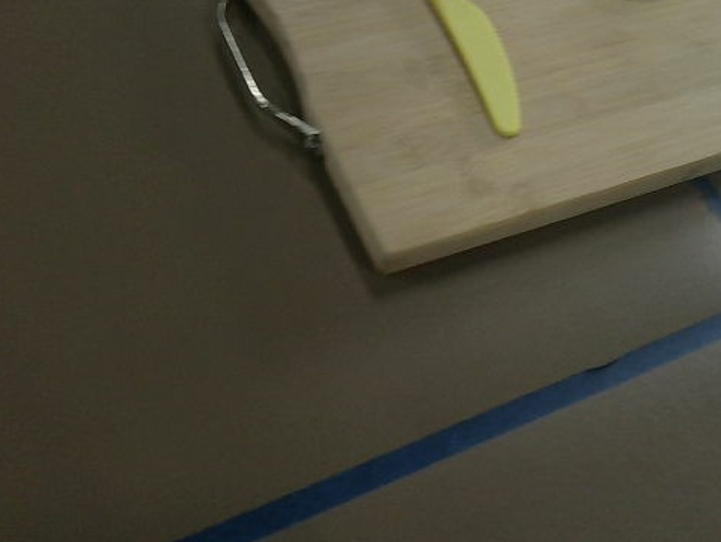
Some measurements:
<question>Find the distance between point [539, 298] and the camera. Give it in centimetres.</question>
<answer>29 cm.</answer>
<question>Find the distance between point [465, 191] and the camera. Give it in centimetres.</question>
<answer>29 cm.</answer>
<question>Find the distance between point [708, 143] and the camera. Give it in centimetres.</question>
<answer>31 cm.</answer>
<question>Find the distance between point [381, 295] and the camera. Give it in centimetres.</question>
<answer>28 cm.</answer>
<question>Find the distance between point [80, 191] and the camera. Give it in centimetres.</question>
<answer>30 cm.</answer>
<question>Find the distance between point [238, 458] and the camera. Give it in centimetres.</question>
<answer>25 cm.</answer>
